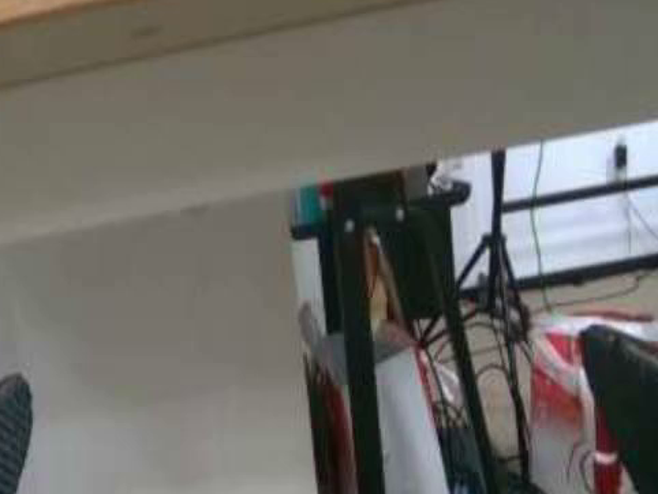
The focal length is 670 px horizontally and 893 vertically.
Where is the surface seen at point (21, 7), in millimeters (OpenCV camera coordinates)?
(-79, -46, 168)

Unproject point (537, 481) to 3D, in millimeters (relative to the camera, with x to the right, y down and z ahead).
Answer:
(440, 378, 1455)

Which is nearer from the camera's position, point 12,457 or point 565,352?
point 12,457

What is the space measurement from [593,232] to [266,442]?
8.436ft

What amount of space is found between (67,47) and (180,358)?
27.78 inches

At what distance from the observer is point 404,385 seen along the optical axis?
1.16 meters

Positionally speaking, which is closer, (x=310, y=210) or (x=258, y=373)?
(x=258, y=373)

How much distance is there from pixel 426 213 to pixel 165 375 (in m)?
0.42

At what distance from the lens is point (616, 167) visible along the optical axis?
122.45 inches

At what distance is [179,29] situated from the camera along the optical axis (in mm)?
196

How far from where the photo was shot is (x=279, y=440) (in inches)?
35.14

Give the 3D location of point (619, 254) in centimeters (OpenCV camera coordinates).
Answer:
(128.2, 3.7, 315.2)

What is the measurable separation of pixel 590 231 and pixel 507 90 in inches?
122.00

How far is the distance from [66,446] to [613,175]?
2785mm

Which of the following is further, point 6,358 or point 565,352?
point 565,352

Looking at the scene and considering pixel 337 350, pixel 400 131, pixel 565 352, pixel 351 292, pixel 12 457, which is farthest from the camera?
pixel 565 352

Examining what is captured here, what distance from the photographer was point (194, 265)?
2.807 feet

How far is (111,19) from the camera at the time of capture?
17.9 centimetres

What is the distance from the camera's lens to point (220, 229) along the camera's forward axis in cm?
85.1

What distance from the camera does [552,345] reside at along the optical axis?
1426 millimetres

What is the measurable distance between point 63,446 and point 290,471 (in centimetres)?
31.2

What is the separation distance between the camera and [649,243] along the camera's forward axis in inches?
124.10

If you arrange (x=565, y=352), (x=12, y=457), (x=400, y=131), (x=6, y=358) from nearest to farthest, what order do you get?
1. (x=12, y=457)
2. (x=400, y=131)
3. (x=6, y=358)
4. (x=565, y=352)
